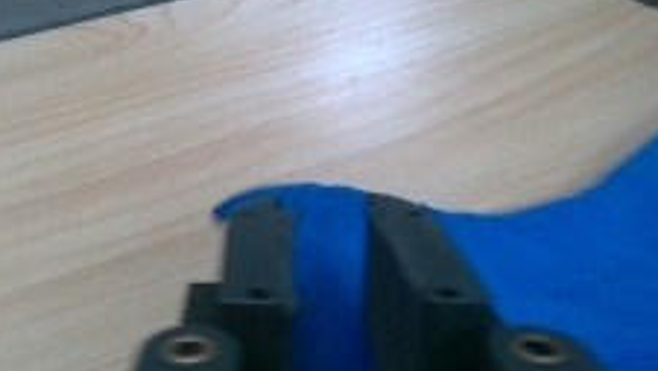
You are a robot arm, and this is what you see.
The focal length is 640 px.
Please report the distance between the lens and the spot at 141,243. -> Around 20.3 cm.
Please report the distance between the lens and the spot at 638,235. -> Around 21.2 cm.
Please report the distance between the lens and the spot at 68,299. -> Around 18.6 cm.
